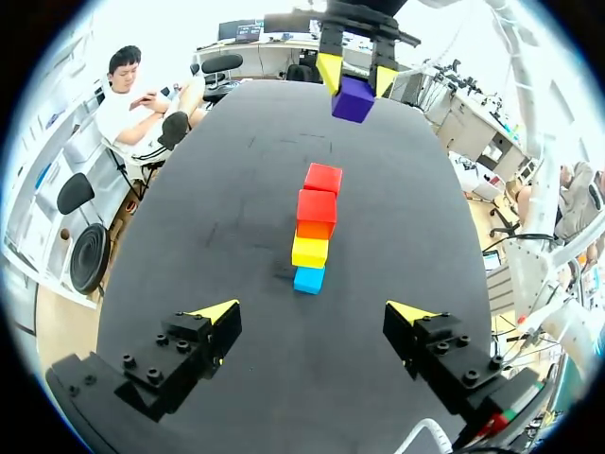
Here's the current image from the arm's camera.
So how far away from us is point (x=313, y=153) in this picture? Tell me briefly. About 36.7 cm from the camera.
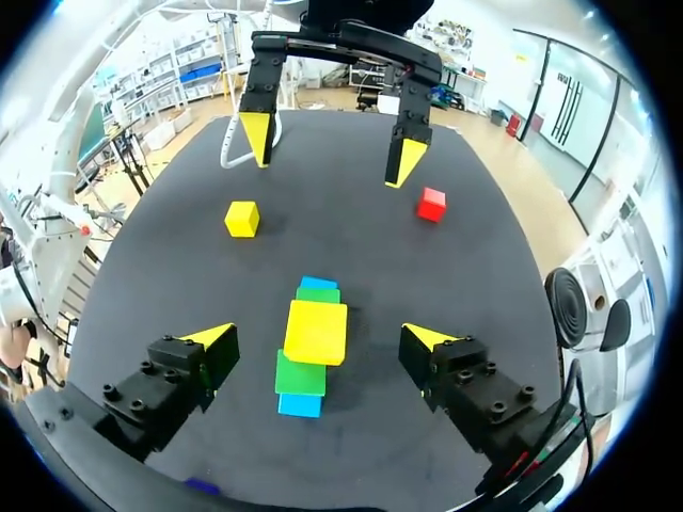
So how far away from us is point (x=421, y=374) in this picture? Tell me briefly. About 7.7 cm from the camera.
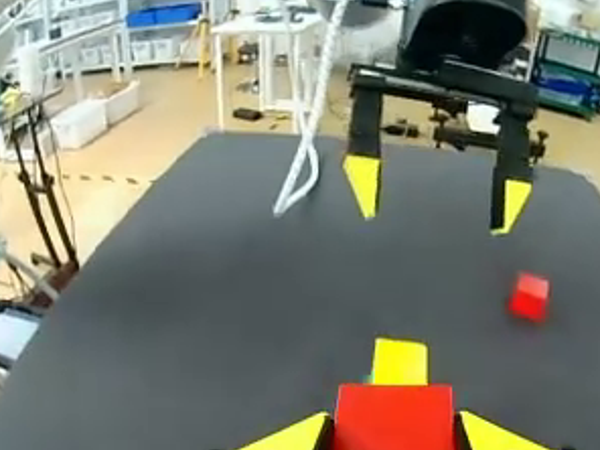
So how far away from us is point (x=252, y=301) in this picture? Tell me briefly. About 40.5 cm from the camera.
